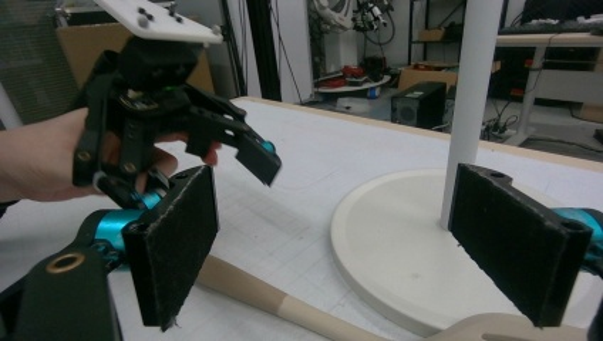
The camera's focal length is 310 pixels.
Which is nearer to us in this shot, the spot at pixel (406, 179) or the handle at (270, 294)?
the handle at (270, 294)
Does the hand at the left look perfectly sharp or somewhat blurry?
somewhat blurry
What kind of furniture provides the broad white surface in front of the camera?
table
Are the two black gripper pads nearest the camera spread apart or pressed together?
spread apart
